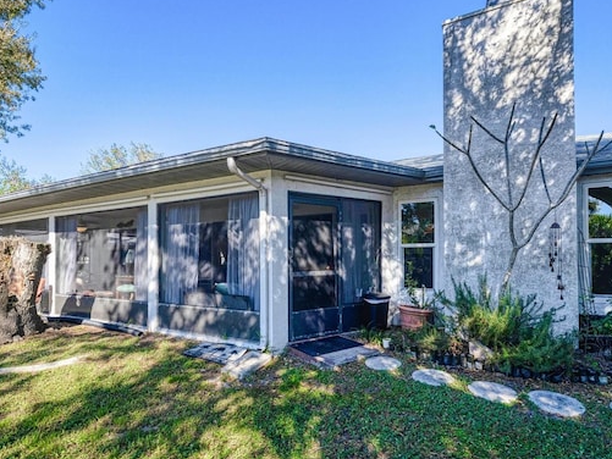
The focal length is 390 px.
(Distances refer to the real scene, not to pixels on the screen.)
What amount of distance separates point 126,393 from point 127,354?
5.32 ft

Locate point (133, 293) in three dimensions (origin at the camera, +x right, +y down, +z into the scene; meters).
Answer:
(-3.36, 1.25, 7.48)

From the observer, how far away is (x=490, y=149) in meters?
5.91

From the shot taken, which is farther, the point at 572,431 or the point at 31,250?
the point at 31,250

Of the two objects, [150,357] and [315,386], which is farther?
[150,357]

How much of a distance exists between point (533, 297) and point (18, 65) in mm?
13727

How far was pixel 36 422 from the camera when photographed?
137 inches

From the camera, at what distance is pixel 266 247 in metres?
5.54

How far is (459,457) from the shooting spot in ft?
9.22

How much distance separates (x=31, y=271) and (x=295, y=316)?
481 centimetres

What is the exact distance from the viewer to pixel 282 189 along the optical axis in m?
5.62

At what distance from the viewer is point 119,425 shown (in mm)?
3435

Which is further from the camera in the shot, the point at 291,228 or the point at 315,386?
the point at 291,228

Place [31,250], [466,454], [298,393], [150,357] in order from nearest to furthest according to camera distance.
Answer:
[466,454], [298,393], [150,357], [31,250]

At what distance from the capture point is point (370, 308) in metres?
6.50

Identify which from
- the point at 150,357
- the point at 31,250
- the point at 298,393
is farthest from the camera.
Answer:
the point at 31,250

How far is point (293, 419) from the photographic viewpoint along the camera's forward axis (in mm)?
3487

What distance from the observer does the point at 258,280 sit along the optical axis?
579cm

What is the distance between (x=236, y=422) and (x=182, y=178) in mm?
3957

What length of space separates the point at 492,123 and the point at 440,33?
1889 mm

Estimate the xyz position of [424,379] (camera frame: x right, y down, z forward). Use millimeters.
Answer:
(1390, 1759, 4504)

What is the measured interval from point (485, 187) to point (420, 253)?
170 cm

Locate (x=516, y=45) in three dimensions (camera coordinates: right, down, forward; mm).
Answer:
(3134, -2743, 5793)
